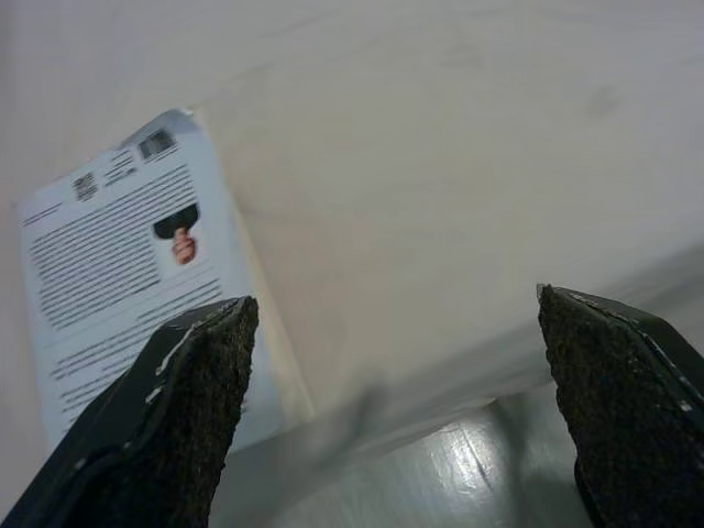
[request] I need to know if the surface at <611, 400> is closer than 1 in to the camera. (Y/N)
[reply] N
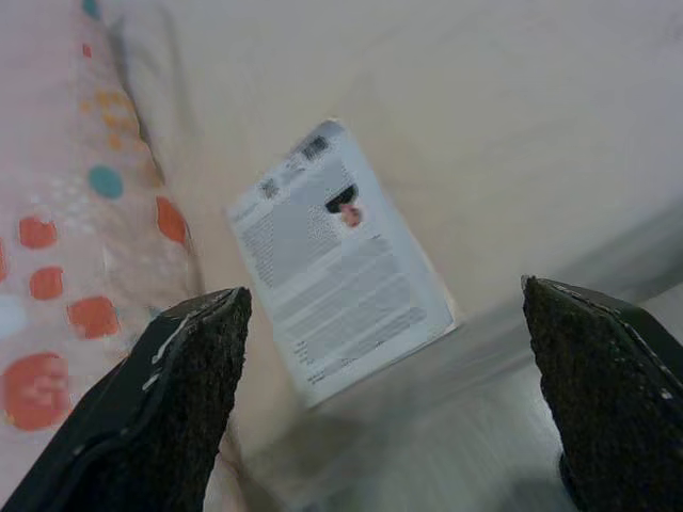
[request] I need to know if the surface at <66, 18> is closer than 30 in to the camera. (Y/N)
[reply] Y
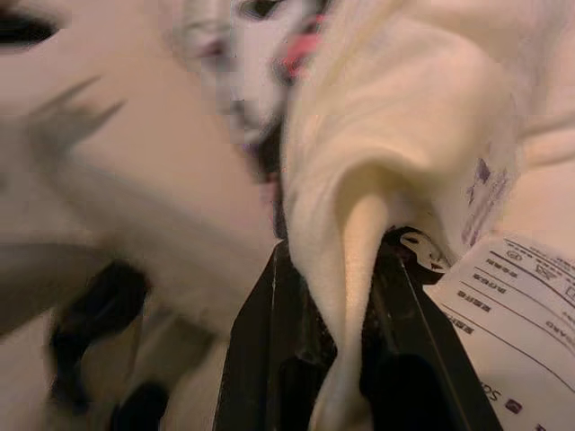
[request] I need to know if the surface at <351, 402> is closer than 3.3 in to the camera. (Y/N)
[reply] Y
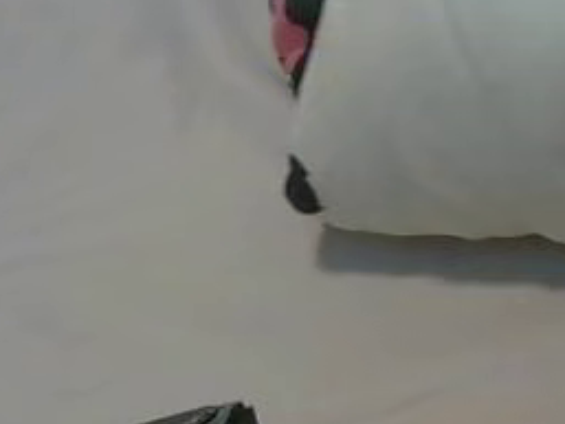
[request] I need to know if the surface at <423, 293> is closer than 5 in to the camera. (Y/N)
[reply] N
